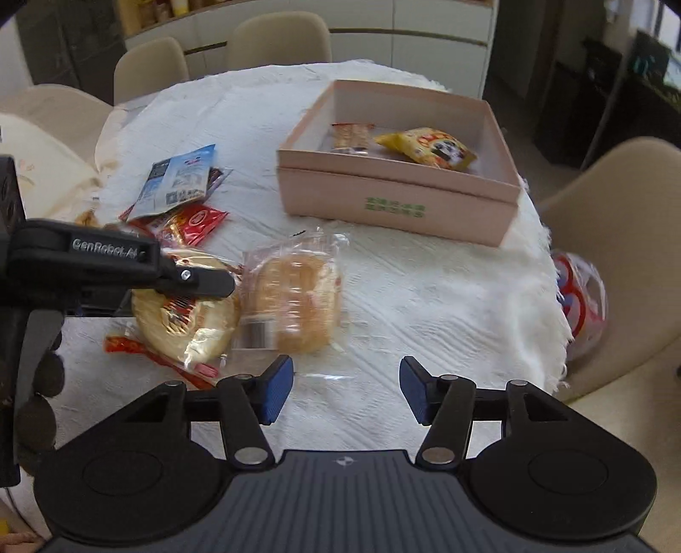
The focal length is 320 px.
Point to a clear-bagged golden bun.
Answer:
(294, 297)

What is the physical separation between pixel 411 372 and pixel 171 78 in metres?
1.56

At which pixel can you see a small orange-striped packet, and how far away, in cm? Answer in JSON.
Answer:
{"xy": [351, 136], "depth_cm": 33.7}

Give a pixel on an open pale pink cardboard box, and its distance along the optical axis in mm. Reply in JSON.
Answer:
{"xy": [395, 200], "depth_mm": 255}

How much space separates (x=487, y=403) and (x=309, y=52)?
1.18 metres

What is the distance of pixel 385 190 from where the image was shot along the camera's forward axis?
24.9 centimetres

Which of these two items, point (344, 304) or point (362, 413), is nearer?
point (362, 413)

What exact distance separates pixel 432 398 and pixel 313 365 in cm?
13.1

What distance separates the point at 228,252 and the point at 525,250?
274mm

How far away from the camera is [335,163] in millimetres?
240

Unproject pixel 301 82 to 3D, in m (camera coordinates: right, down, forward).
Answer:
(-0.087, -0.399, 0.512)

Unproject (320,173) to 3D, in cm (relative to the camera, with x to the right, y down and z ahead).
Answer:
(-2.1, -9.6, 24.8)

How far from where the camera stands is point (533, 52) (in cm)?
191.5

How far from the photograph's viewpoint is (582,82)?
1.21m

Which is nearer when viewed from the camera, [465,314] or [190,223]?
[465,314]

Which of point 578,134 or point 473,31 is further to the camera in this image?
point 578,134

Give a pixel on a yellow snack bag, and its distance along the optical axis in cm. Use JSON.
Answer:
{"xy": [429, 146], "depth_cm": 31.1}

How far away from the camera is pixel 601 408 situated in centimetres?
36.3

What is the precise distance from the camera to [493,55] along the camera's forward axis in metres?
2.57

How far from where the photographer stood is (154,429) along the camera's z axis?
2.31 inches

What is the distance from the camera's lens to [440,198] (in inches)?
9.54
